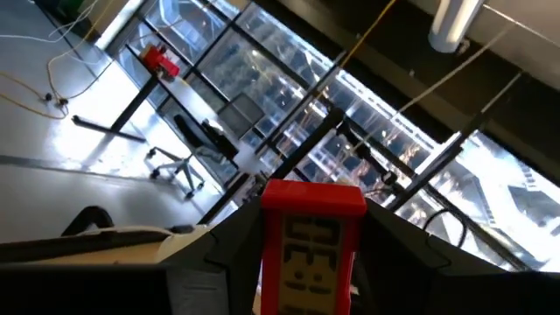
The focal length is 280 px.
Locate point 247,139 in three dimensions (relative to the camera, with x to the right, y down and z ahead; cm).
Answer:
(-45.7, -26.9, 365.9)

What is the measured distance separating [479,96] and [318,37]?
1.896 m

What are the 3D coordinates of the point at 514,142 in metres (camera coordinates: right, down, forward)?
(2.241, -0.176, 2.701)

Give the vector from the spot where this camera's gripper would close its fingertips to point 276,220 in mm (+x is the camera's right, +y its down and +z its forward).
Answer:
(-12, 1, -13)

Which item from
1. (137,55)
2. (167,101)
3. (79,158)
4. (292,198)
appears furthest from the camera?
(167,101)

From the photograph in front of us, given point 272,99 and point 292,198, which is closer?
point 292,198

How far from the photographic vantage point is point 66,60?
3105 mm

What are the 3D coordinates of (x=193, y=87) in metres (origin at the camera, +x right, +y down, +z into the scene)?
(-1.253, -1.022, 3.984)

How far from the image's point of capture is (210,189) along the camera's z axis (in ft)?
10.815

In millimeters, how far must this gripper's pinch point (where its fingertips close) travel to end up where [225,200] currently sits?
2196

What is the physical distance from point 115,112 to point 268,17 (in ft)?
7.394

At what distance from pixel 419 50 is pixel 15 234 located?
11.549 ft

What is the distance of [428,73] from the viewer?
2938 mm

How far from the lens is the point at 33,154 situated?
1.736m

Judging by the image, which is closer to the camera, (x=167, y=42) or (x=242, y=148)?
(x=242, y=148)

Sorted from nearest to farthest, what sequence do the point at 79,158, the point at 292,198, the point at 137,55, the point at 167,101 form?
the point at 292,198 < the point at 79,158 < the point at 137,55 < the point at 167,101

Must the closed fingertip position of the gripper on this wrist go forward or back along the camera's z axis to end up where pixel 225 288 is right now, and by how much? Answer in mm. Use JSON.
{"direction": "back", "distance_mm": 51}

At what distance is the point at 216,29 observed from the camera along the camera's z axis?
3976 millimetres

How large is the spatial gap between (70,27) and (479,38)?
5036 mm

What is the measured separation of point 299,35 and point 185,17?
5.976 feet

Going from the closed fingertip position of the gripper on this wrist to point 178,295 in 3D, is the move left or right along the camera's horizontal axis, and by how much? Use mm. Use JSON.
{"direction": "left", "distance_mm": 24}

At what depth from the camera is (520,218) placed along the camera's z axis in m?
2.801

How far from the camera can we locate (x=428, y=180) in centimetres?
78.9

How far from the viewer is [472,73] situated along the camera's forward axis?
288.3 cm

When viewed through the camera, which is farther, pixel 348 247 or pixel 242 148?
pixel 242 148

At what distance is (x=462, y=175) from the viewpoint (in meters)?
2.997

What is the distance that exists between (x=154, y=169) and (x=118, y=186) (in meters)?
0.622
